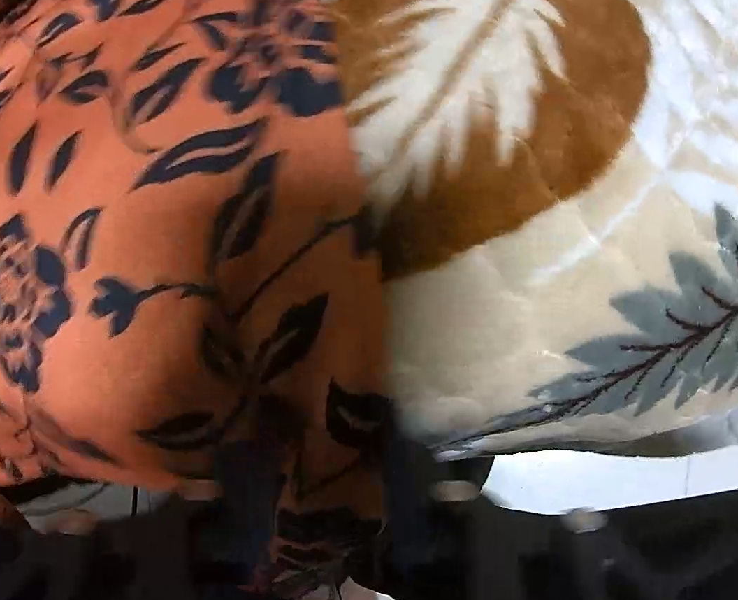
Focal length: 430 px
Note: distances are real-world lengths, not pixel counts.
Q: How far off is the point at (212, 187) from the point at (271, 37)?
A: 2.1 inches.
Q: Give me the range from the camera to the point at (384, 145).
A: 4.5 inches.
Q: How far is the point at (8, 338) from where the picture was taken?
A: 5.0 inches.
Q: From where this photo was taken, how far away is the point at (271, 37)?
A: 4.6 inches.
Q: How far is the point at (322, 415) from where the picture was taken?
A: 4.5 inches.
